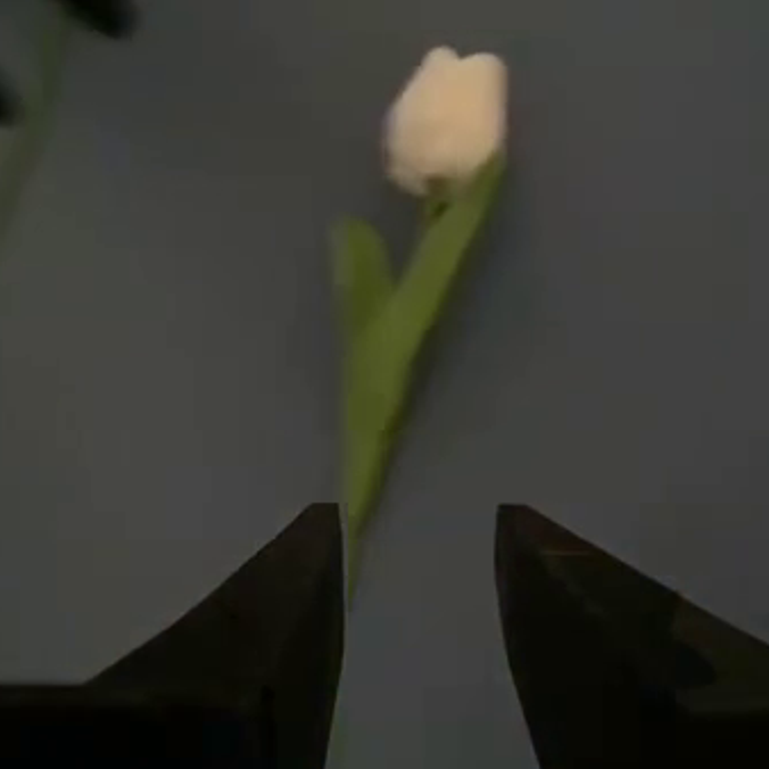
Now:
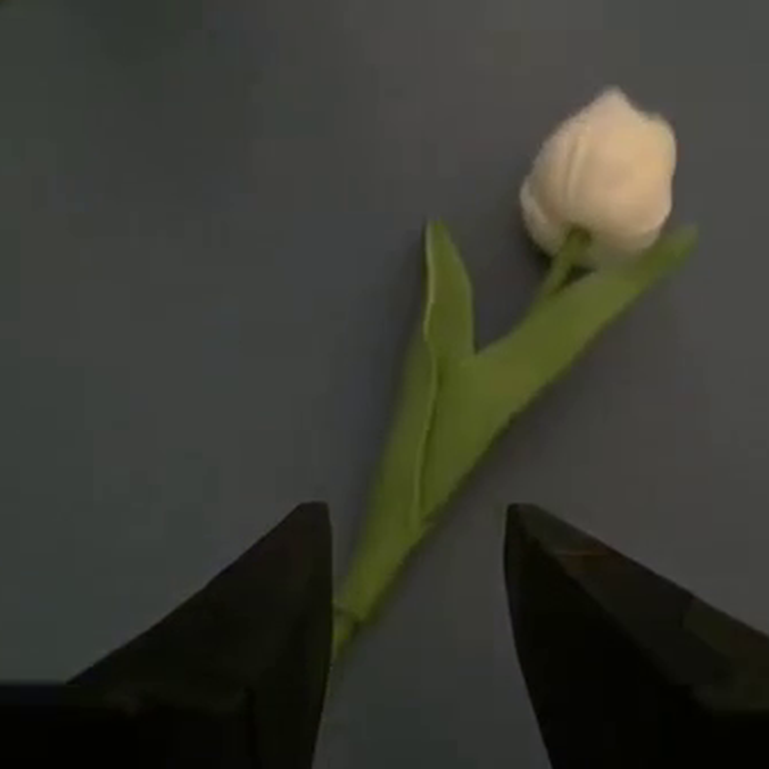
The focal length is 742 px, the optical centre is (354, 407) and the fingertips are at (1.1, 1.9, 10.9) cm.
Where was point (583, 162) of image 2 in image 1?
[414, 127]
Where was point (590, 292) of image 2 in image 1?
[449, 225]
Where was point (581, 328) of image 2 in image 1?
[448, 259]
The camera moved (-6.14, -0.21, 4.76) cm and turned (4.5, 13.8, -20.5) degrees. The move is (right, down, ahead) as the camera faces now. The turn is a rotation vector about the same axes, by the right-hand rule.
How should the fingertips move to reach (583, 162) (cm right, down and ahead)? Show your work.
Same point in image 1: (414, 127)
Lens distortion: small
With the camera's turn undone = (414, 127) rotated by (-4.5, -13.8, 20.5) degrees = (321, 198)
Disparity in x = 321 - 583 = -262 px
Pixels from centre = 321 - 354 = -33 px
Depth = (focal length * move right - pixels from centre * move ahead) / disparity = (742 * (-6.14) - (-33) * 4.76) / (-262) = (-4555.88 - (-157.08)) / (-262) = -4398.8 / (-262) = 16.8 cm
Right of the camera = (x - centre x) * depth / focal length = (583 - 354) * 16.8 / 742 = 5.2 cm
Down from the camera = (y - centre y) * depth / focal length = (162 - 407) * 16.8 / 742 = -5.5 cm
From the fingertips = (right, down, depth) - fingertips = (5.2, -5.5, 16.8) - (1.1, 1.9, 10.9) = (4.1, -7.4, 5.9) cm
If I closed now, would that point be between the fingertips? no
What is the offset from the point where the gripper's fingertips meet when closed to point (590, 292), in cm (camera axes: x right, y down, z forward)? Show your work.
Same point in image 1: (449, 225)
Lens distortion: small
With the camera's turn undone = (449, 225) rotated by (-4.5, -13.8, 20.5) degrees = (319, 299)
Disparity in x = 319 - 590 = -271 px
Pixels from centre = 319 - 354 = -35 px
Depth = (focal length * move right - pixels from centre * move ahead) / disparity = (742 * (-6.14) - (-35) * 4.76) / (-271) = (-4555.88 - (-166.6)) / (-271) = -4389.28 / (-271) = 16.2 cm
Right of the camera = (x - centre x) * depth / focal length = (590 - 354) * 16.2 / 742 = 5.2 cm
Down from the camera = (y - centre y) * depth / focal length = (292 - 407) * 16.2 / 742 = -2.5 cm
From the fingertips = (right, down, depth) - fingertips = (5.2, -2.5, 16.2) - (1.1, 1.9, 10.9) = (4.1, -4.4, 5.3) cm
If I closed now, would that point be between the fingertips? no
